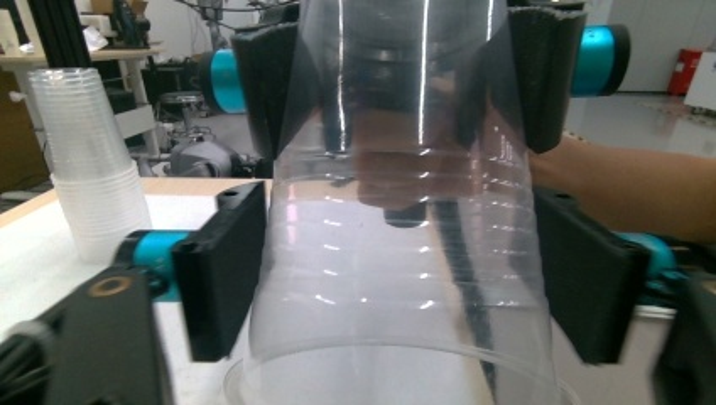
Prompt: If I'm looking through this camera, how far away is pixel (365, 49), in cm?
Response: About 8.0 cm from the camera.

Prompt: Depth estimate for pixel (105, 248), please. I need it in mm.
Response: Approximately 352 mm.

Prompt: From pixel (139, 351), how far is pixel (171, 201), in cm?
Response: About 49.9 cm apart.

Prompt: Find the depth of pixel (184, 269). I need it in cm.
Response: Close to 7.2 cm.

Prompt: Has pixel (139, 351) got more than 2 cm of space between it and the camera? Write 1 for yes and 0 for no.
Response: 1

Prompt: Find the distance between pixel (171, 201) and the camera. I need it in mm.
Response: It's 498 mm away.

